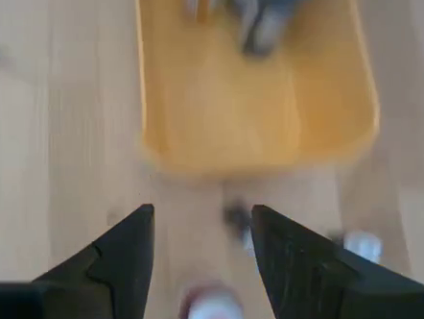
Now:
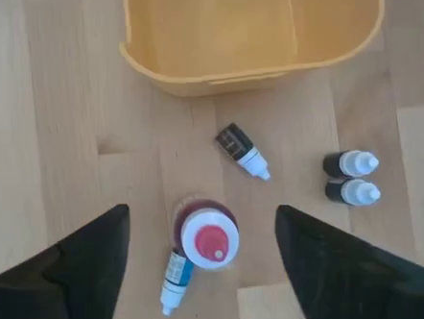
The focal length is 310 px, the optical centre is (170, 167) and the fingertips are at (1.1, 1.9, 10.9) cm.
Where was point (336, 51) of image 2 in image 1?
[336, 146]
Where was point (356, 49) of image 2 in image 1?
[353, 143]
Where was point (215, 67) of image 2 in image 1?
[222, 157]
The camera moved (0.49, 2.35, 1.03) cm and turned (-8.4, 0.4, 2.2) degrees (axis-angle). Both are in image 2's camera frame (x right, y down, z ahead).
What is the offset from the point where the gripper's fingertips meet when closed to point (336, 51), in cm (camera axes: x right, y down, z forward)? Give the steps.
Same point in image 1: (336, 146)
Lens distortion: small
With the camera's turn undone = (336, 146) rotated by (8.4, -0.4, -2.2) degrees = (335, 93)
Shift in y = 93 − 51 = 42 px
Pixels from centre = 93 − 167 = -74 px
Depth = (focal length × move down − pixels from centre × move ahead) ÷ shift = (310 × 2.35 − (-74) × 1.03) ÷ 42 = (728.5 − (-76.22)) ÷ 42 = 804.72 ÷ 42 = 19.2 cm
Right of the camera = (x − centre x) × depth ÷ focal length = (336 − 170) × 19.2 ÷ 310 = 10.3 cm
Down from the camera = (y − centre y) × depth ÷ focal length = (51 − 167) × 19.2 ÷ 310 = -7.2 cm
Offset = (right, down, depth) − fingertips = (10.3, -7.2, 19.2) − (1.1, 1.9, 10.9) = (9.2, -9.1, 8.3) cm
Would the fingertips close on that exact spot? no
